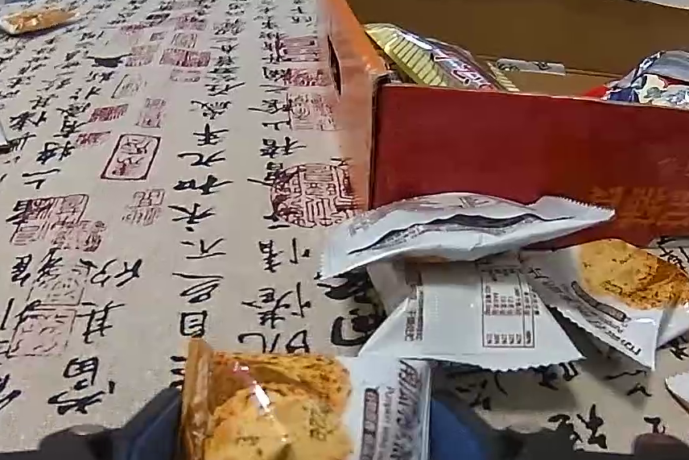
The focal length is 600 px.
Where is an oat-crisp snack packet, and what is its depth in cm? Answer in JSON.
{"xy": [294, 447], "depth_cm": 12.5}
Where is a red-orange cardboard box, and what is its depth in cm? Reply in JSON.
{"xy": [674, 170], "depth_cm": 21.5}
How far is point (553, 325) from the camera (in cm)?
16.6
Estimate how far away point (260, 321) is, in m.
0.20
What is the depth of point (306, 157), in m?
0.30
